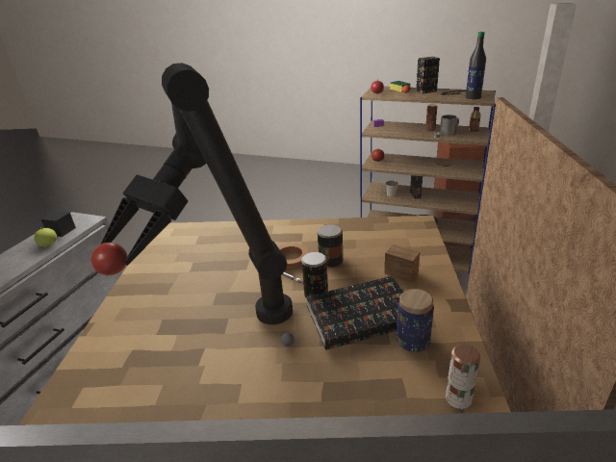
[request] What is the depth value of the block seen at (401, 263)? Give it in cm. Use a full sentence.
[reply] Seen from the camera, the block seen at (401, 263) lies at a depth of 122.3cm.
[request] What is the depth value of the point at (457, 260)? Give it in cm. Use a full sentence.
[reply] Seen from the camera, the point at (457, 260) lies at a depth of 265.8cm.
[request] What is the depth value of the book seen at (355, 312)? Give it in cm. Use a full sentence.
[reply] Seen from the camera, the book seen at (355, 312) lies at a depth of 109.7cm.
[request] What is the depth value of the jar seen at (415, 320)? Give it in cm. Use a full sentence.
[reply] Seen from the camera, the jar seen at (415, 320) lies at a depth of 95.6cm.
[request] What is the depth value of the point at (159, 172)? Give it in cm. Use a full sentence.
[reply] Seen from the camera, the point at (159, 172) lies at a depth of 98.5cm.
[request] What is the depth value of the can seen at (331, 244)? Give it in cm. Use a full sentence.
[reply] Seen from the camera, the can seen at (331, 244) lies at a depth of 127.8cm.
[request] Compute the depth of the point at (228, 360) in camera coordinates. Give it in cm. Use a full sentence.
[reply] Along the camera's viewing axis, the point at (228, 360) is 103.7cm out.
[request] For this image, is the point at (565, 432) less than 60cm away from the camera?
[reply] Yes
